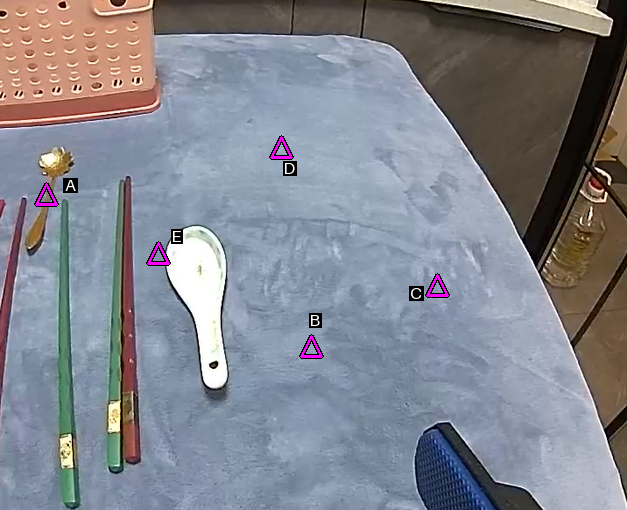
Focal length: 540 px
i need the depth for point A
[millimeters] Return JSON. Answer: {"answer_mm": 389}
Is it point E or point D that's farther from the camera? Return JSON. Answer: {"answer": "point D"}
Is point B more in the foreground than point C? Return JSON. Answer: {"answer": true}
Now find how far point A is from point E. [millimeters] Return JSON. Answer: {"answer_mm": 118}
